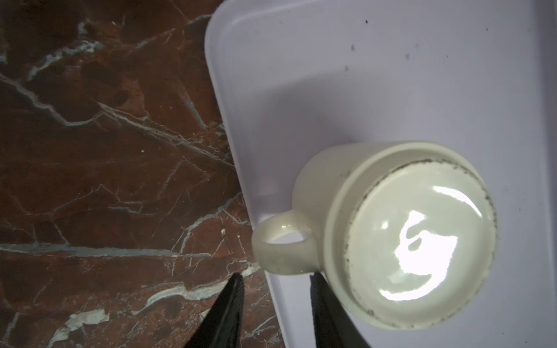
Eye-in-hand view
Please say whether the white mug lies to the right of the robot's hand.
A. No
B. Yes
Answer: B
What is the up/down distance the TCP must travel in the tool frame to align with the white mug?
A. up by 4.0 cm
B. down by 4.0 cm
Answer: A
